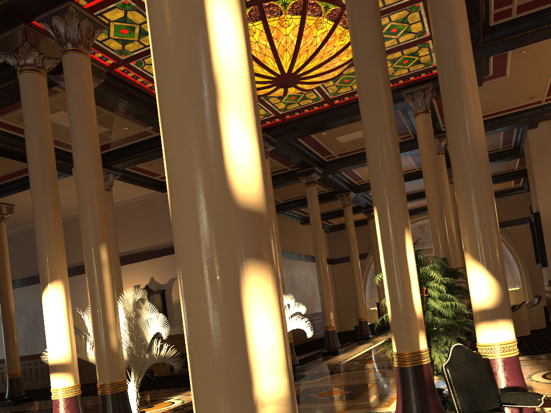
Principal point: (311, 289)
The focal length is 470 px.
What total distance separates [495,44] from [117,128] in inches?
320

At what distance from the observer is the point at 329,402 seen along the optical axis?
24.0 feet

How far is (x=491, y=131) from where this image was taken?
44.8 feet

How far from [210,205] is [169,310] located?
49.4 ft

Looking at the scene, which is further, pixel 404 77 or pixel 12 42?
pixel 404 77

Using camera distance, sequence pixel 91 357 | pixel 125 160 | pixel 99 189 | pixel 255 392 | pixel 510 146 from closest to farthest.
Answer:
1. pixel 255 392
2. pixel 99 189
3. pixel 91 357
4. pixel 125 160
5. pixel 510 146

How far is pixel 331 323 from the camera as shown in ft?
47.6

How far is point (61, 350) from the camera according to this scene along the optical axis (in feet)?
20.9

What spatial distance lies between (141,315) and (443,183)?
9606mm

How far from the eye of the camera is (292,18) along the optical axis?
7133mm

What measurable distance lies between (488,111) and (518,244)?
1320 cm

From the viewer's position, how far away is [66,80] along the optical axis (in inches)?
245

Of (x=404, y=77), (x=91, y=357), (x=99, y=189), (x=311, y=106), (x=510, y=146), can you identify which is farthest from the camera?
(x=510, y=146)

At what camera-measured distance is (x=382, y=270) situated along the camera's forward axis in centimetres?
484

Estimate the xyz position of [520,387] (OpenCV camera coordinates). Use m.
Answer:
(1.93, 0.90, 4.33)

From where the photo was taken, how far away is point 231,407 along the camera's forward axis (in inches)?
57.3

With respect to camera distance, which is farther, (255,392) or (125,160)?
(125,160)

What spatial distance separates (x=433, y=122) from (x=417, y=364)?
10.0 m

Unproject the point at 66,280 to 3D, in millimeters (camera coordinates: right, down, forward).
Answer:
(-3442, -124, 6544)

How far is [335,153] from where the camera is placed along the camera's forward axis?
573 inches

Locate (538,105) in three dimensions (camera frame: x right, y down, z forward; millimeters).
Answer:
(6165, -5083, 12907)

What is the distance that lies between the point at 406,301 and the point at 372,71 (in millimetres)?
2383
